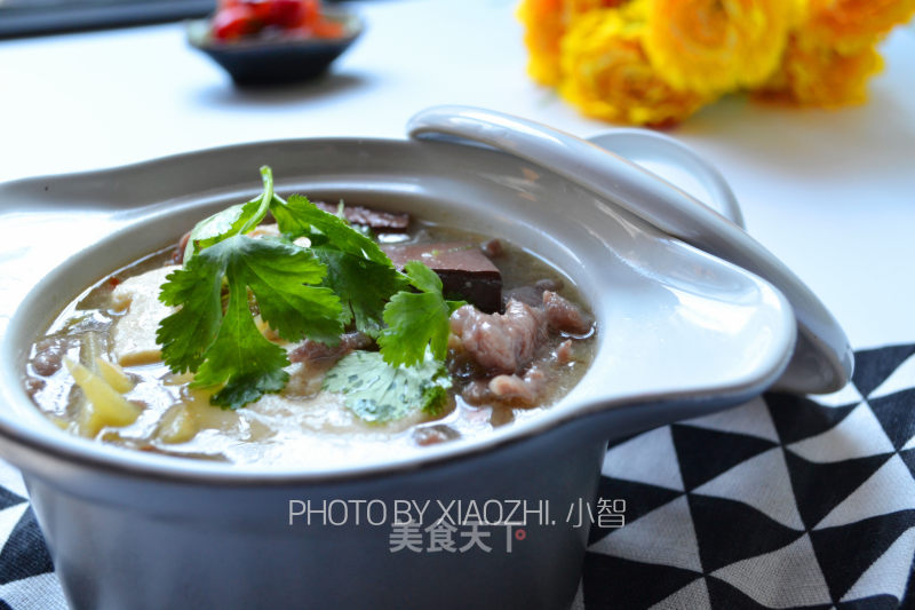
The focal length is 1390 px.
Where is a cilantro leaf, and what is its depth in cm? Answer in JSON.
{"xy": [237, 326], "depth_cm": 32.7}
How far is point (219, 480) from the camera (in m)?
0.270
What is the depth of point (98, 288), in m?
0.371
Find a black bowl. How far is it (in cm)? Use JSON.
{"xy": [275, 53], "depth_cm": 62.2}
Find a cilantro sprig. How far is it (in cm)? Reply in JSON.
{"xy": [297, 302], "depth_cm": 33.4}
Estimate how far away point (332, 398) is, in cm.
32.7
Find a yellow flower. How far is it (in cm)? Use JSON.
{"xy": [618, 73], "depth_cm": 57.2}
